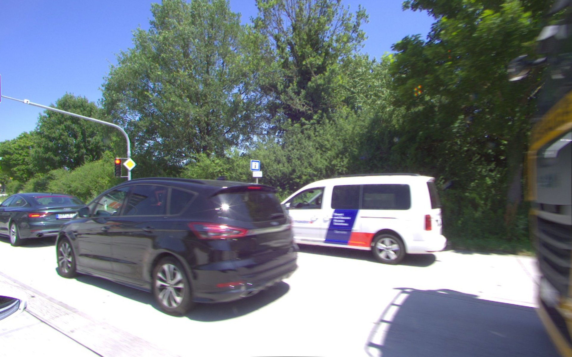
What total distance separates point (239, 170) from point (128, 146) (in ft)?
41.8

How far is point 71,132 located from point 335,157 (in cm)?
3834

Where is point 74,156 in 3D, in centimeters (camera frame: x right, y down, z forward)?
(-2689, -343, 3713)

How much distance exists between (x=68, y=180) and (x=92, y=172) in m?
3.54

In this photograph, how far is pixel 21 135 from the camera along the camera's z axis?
171 feet

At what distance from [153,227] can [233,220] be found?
111cm

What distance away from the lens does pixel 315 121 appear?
17.0 metres

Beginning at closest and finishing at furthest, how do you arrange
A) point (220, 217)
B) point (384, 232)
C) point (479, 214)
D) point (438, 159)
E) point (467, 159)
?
point (220, 217)
point (384, 232)
point (479, 214)
point (467, 159)
point (438, 159)

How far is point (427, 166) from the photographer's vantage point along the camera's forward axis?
1244 centimetres

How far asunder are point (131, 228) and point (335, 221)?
13.8ft

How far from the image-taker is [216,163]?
18.2 meters

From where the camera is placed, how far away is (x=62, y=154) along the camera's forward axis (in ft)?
121

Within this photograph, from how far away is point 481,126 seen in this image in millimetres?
9479

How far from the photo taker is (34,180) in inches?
1748

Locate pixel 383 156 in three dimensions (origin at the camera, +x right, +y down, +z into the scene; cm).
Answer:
(440, -122, 1327)

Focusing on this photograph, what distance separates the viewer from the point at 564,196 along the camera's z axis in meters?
2.02

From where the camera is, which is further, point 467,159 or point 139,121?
point 139,121

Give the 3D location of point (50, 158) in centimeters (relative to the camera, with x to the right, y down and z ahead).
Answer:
(-2968, -308, 3681)

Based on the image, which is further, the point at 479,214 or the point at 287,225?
the point at 479,214

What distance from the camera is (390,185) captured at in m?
6.21

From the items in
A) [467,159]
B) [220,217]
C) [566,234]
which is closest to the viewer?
[566,234]

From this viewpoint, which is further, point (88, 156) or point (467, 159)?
point (88, 156)

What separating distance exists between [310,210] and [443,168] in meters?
8.01
